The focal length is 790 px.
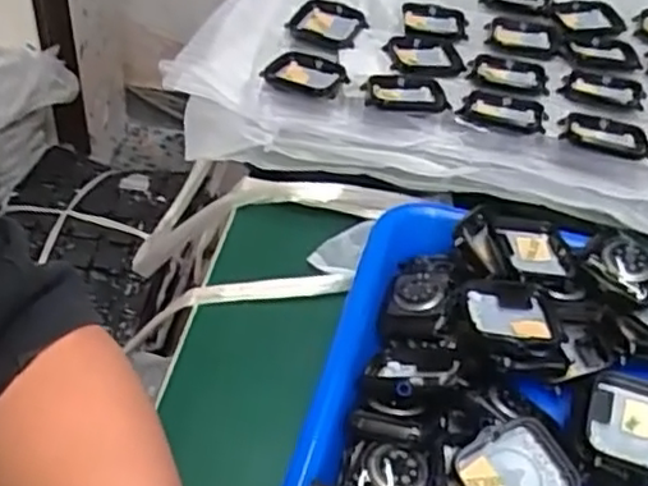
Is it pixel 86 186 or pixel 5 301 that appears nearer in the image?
pixel 5 301

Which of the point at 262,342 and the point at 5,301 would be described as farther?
the point at 262,342

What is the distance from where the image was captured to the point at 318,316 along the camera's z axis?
1.369 ft

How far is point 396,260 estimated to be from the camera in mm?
423

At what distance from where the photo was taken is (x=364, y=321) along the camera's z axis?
0.388 m

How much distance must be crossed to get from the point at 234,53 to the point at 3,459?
0.303 m

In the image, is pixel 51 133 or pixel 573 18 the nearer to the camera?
pixel 573 18

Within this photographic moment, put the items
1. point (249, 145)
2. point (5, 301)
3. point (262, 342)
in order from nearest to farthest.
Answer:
point (5, 301) → point (262, 342) → point (249, 145)

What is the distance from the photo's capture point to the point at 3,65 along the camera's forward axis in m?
1.195

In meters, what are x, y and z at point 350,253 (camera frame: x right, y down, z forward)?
(0.015, 0.006, 0.445)

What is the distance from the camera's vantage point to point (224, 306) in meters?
0.412

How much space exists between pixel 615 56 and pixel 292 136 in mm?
218

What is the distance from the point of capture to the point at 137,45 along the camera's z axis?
5.419 feet

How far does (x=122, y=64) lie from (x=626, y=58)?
1334mm

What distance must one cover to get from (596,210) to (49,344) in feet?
0.990

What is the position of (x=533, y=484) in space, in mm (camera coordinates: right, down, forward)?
(84, 97, 325)

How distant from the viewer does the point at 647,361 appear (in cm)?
38.1

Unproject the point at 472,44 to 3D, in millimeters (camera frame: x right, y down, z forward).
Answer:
(96, -129, 523)

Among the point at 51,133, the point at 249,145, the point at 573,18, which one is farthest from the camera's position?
the point at 51,133

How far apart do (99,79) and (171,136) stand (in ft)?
0.710

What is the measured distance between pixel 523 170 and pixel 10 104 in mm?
940

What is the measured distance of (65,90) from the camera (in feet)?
4.345

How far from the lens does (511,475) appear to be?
0.326m
